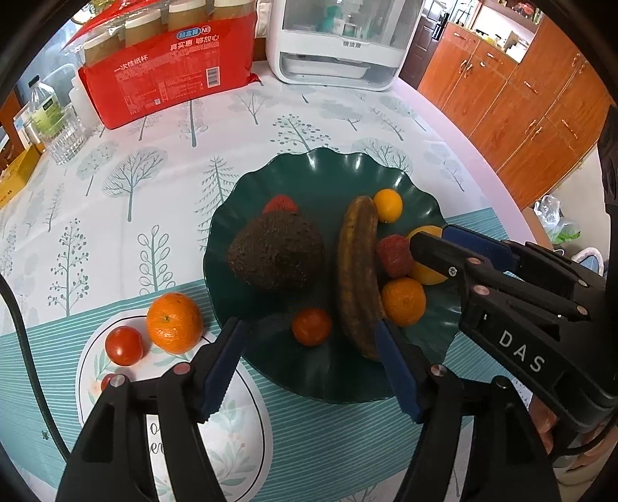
What is the true 3D distance from the point at (x=391, y=65) to the point at (x=240, y=168)? In mm, please. Digits only.

352

From this vantage point, how far off is the point at (x=309, y=124)? In mm, please. Digits only.

293

How much distance separates the camera from the point at (x=448, y=324)? In mm, please. Digits only.

177

